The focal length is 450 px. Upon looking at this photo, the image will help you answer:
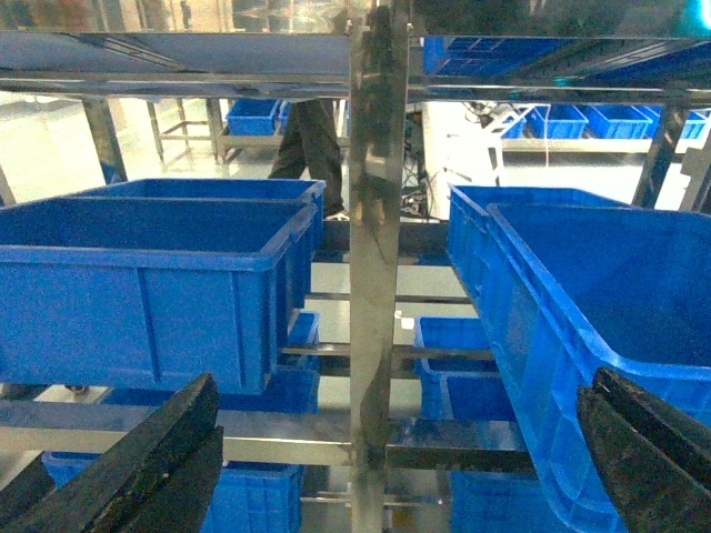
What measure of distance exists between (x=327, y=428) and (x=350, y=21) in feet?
1.252

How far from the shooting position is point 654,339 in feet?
2.088

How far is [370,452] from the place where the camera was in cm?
46.7

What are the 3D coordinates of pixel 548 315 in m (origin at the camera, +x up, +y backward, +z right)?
(-0.034, -0.398, 0.162)

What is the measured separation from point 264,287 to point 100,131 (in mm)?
803

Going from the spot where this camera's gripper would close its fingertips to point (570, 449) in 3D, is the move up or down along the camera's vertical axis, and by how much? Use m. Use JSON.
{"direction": "down", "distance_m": 0.116}

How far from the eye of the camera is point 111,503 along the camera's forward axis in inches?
2.51

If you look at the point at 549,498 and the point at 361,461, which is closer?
the point at 549,498

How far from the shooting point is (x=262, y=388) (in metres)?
0.516

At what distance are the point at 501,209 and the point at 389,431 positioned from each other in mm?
376

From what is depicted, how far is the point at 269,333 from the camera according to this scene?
51.3cm

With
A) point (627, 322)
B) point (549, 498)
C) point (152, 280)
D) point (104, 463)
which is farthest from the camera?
point (627, 322)

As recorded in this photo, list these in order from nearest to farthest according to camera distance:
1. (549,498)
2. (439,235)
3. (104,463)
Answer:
1. (104,463)
2. (549,498)
3. (439,235)

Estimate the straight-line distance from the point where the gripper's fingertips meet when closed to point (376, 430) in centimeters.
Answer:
37.3

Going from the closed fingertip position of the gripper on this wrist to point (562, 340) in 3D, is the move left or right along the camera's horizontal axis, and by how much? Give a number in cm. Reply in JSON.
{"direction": "right", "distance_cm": 15.0}

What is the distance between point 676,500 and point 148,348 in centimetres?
50.4

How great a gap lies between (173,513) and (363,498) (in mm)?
479

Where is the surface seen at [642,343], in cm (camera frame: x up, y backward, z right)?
(-9.3, -62.8, 38.9)

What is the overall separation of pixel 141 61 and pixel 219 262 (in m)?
0.216

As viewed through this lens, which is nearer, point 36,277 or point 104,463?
point 104,463

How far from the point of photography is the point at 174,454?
0.079 meters

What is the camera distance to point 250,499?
72.8 centimetres

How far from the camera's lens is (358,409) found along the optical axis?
0.437m

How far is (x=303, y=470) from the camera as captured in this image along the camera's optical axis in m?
0.819

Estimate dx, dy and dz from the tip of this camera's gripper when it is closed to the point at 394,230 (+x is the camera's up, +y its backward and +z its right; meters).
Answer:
(0.058, -0.236, 0.013)

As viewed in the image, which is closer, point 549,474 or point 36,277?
point 549,474

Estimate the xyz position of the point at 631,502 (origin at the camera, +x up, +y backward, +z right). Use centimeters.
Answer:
(-4.4, -8.8, 5.2)
